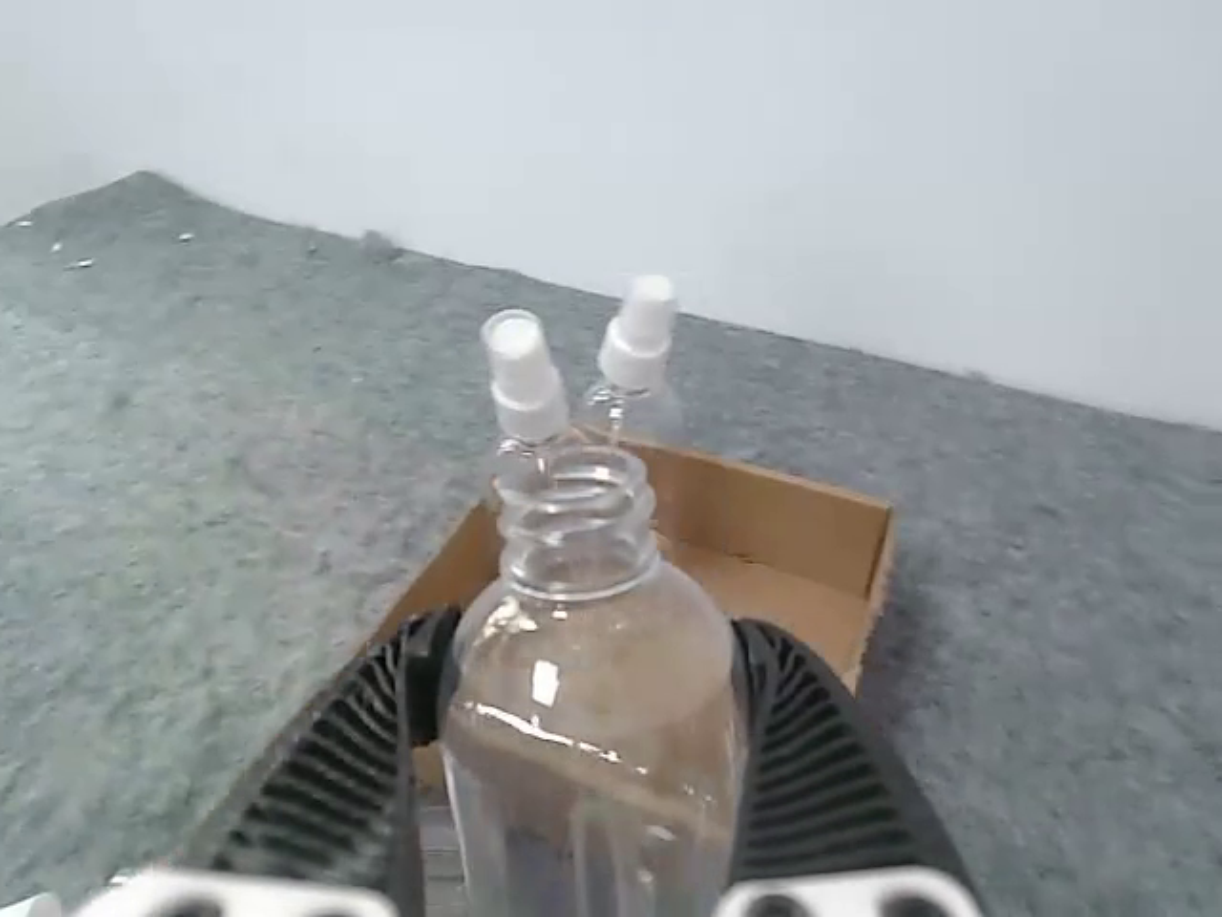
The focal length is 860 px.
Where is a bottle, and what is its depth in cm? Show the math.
Position in the image: (596, 734)
Opposite edges: (445, 681), (737, 681)
Span in pixels = 737 - 445 = 292 px
Real span ≈ 4.0 cm
Depth = focal length * real span / span in pixels = 860 * 4.0 / 292 = 11.8 cm
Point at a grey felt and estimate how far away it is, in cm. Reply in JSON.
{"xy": [249, 419], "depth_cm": 47.7}
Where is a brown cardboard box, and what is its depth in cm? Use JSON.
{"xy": [791, 553], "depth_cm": 36.0}
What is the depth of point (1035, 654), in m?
0.34
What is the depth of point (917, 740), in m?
0.31
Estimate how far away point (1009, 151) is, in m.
0.40
